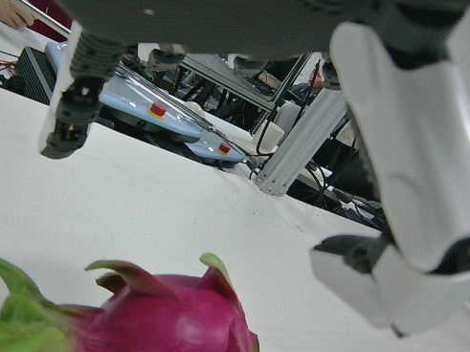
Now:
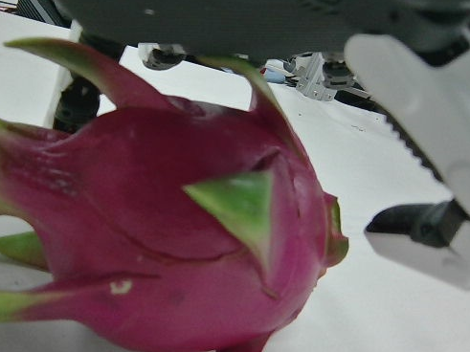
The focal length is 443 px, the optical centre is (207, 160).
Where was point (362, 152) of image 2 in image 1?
[300, 257]
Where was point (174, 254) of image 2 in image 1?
out of view
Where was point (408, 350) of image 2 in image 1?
out of view
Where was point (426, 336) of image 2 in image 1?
out of view
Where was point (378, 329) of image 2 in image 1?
out of view
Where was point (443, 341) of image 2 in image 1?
out of view
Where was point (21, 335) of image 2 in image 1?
out of view
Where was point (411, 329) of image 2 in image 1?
out of view
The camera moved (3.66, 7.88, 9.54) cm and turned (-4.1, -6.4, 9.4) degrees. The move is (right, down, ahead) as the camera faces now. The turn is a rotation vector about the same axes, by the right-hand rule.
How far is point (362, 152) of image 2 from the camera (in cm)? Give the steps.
Match in image 1: (300, 257)
Lens distortion: small
Corrected for the turn = (300, 257) rotated by (4.1, 6.4, -9.4) degrees = (364, 206)
Disparity in y = 206 − 152 = 54 px
Pixels from centre = 206 − 160 = 46 px
Depth = (focal length × move down − pixels from centre × move ahead) / disparity = (443 × 7.88 − 46 × 9.54) / 54 = (3490.84 − 438.84) / 54 = 3052 / 54 = 56.5 cm
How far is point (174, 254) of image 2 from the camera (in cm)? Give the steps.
Match in image 1: out of view, so can't triangulate
Depth by eye ≈ 11.1 cm
